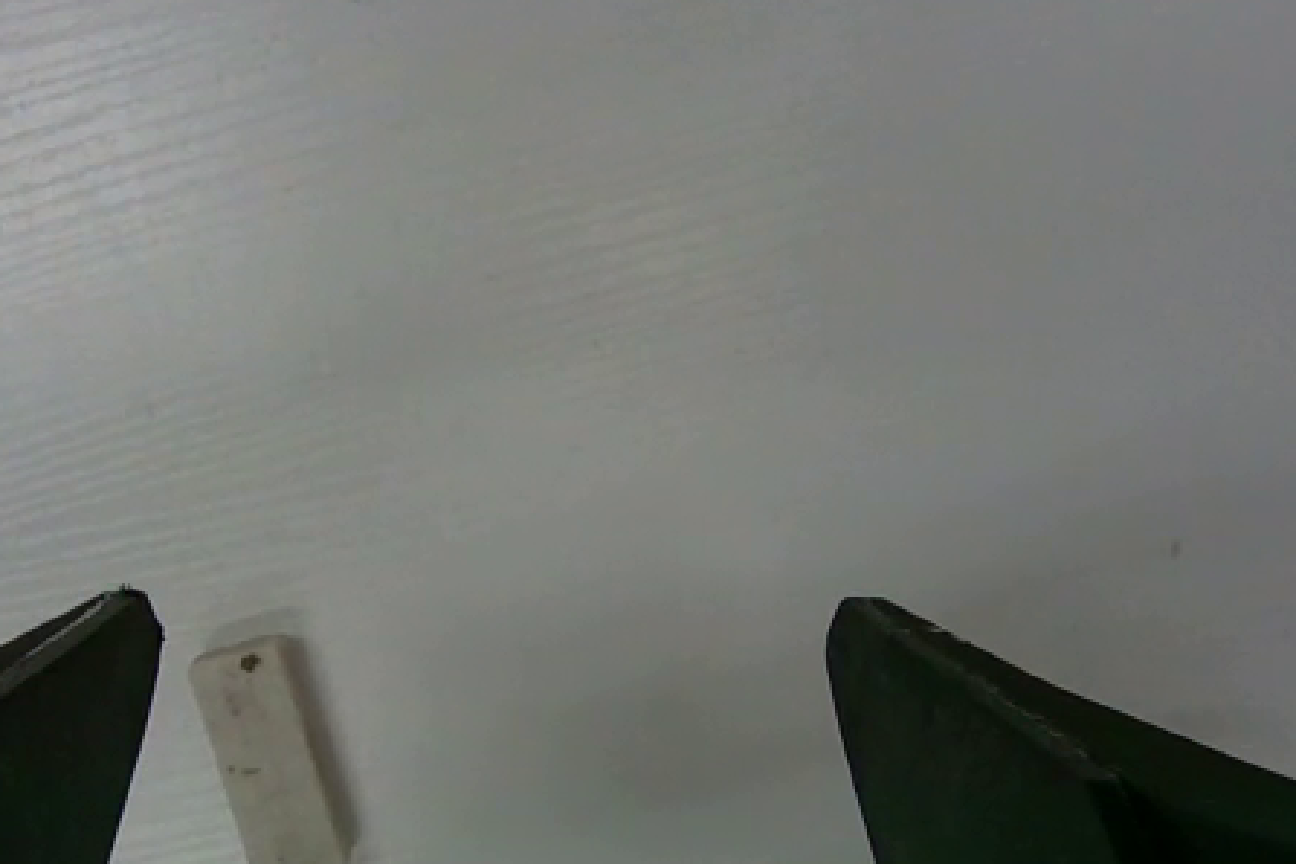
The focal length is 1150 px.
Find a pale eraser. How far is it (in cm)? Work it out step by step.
Location: (273, 761)
Opposite edges: (221, 777), (319, 751)
Size in the image = √((319 - 221)² + (777 - 751)²) = 101 px
True size ≈ 2.2 cm
Distance = focal length × true size / size in the image = 1150 × 2.2 / 101 = 25.0 cm
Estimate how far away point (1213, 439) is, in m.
0.249
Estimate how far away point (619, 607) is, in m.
0.251
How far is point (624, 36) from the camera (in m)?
0.240
